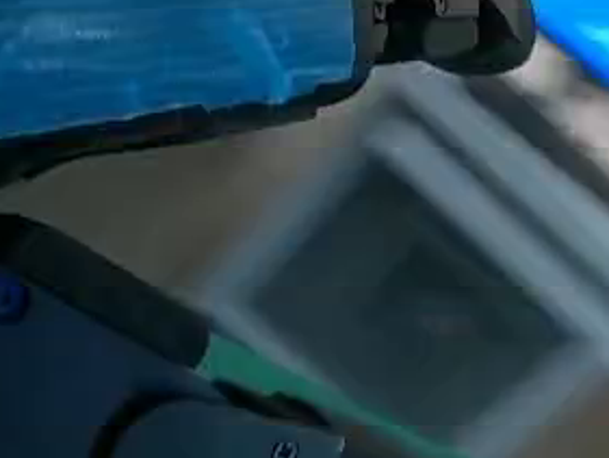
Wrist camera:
**Question:** Which object has the greater depth, the spot at (527, 153) or the spot at (380, 391)?
**Answer:** The spot at (380, 391)

**Question:** How far apart are the spot at (542, 113) and the spot at (482, 406) in real space, point to point? A rough figure will do.
**Answer:** About 0.5 m

**Question:** Next: the spot at (482, 406) or the spot at (477, 142), which is closer to the camera?
**Answer:** The spot at (477, 142)

**Question:** What's the distance from my viewpoint to the spot at (542, 304)? A rough figure will do.
**Answer:** About 1.3 m

**Question:** What's the camera's distance to the spot at (542, 113)? A rough figure will do.
**Answer:** About 1.4 m

**Question:** Say how far the spot at (380, 391) is from the spot at (542, 304). A rough figure will do.
**Answer:** About 0.3 m

**Question:** From this vantage point, how far off is the spot at (577, 367)? A rough figure will do.
**Answer:** About 1.3 m

**Question:** In three-dimensional space, how far apart are the spot at (527, 153) and the spot at (577, 367)? A rough figure will do.
**Answer:** About 0.4 m

